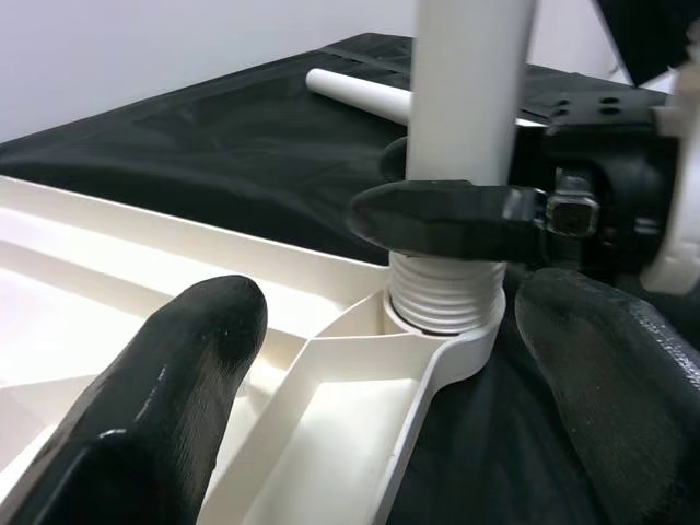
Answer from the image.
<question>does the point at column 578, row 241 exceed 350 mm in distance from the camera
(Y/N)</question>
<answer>N</answer>
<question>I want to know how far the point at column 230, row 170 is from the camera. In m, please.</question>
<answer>0.359 m</answer>
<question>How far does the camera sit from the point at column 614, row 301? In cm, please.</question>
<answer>7.4 cm</answer>
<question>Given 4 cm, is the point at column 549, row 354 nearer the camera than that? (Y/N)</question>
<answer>N</answer>
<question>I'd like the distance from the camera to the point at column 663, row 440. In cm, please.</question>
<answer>5.9 cm</answer>
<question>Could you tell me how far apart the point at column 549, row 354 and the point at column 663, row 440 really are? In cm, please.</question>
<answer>3.1 cm</answer>
